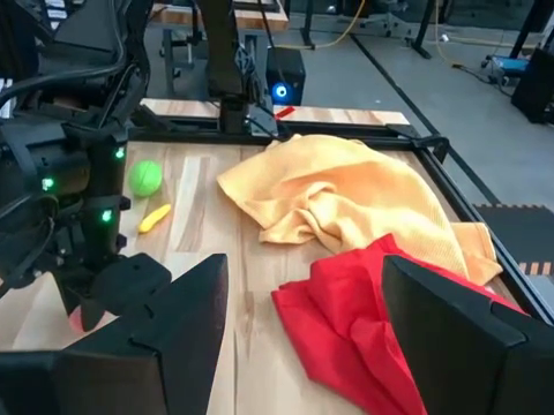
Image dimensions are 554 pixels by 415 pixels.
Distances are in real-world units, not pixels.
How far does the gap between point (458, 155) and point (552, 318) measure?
7.579 ft

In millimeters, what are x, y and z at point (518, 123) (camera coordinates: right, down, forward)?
(1944, -673, 2973)

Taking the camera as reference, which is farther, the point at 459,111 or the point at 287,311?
the point at 459,111

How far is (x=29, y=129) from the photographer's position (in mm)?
251

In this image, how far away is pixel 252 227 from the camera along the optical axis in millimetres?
531

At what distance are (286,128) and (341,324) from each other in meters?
0.423

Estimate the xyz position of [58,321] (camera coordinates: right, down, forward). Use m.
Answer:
(-0.229, 0.119, 0.392)

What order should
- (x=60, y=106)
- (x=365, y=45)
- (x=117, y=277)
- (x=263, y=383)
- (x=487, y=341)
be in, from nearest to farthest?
(x=487, y=341) < (x=60, y=106) < (x=117, y=277) < (x=263, y=383) < (x=365, y=45)

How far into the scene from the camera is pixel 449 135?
2698 millimetres

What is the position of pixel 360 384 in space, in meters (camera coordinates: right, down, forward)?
(0.080, 0.170, 0.359)

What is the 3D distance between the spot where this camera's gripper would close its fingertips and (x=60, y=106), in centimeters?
26.2

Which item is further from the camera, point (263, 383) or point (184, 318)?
point (263, 383)

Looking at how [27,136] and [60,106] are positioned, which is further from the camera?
[60,106]

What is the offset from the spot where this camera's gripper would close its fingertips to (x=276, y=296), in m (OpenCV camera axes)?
(-0.012, 0.083, 0.316)

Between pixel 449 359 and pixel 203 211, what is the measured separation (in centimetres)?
49.7

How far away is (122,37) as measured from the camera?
302 millimetres

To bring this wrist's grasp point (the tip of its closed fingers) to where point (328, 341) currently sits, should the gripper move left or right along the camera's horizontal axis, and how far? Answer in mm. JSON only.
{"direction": "right", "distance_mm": 42}

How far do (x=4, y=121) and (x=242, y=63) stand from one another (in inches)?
16.46

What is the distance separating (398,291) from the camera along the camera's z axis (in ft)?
0.308

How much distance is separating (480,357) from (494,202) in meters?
2.387

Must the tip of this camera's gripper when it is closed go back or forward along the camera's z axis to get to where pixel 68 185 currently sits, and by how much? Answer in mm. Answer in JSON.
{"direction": "forward", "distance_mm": 170}

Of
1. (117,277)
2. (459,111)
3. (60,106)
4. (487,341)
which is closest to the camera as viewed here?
(487,341)

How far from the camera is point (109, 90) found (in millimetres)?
292

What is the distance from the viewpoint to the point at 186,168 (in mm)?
627

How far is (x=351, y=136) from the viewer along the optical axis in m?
0.749

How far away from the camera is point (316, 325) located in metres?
0.405

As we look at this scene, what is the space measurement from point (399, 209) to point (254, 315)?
0.893 feet
